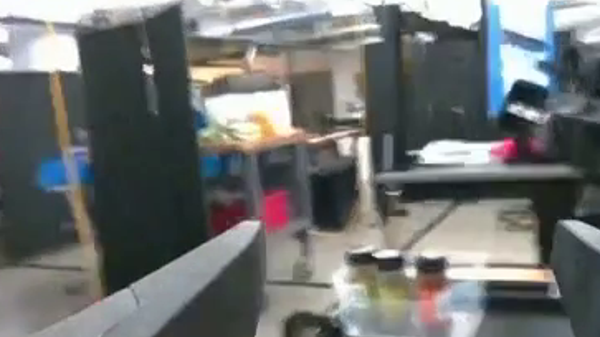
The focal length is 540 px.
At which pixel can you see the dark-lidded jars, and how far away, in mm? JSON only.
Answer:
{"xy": [399, 280], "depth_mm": 709}

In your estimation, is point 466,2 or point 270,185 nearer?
point 270,185

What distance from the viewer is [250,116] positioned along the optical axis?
3380 millimetres

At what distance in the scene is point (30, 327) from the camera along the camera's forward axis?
11.098ft

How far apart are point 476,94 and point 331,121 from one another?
432.9 centimetres

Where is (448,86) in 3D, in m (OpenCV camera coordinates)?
(0.387, -0.213, 1.350)

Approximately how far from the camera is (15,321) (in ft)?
11.613

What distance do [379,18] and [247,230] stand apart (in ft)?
3.961

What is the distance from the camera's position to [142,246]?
10.697 ft

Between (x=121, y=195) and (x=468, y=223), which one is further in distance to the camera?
(x=468, y=223)

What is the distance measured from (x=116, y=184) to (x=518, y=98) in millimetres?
3077

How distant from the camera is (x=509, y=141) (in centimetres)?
115.5

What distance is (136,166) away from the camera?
3.191m

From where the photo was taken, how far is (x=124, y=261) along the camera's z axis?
337.4 centimetres

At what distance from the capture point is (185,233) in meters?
3.031

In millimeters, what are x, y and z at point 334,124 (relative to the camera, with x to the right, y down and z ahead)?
(356, -436, 5296)

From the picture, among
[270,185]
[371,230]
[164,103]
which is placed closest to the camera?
[164,103]

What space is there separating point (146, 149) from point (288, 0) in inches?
117.04
